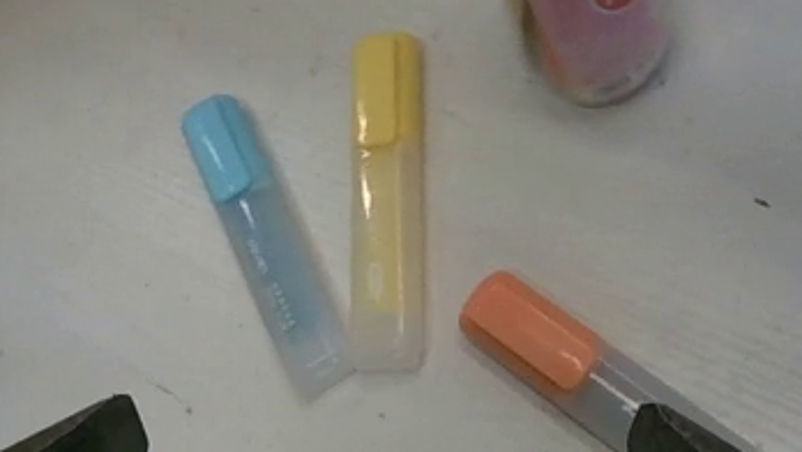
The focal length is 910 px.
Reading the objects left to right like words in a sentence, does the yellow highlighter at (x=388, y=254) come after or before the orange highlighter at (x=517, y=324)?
Before.

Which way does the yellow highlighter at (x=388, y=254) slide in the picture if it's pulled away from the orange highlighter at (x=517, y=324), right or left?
Left.

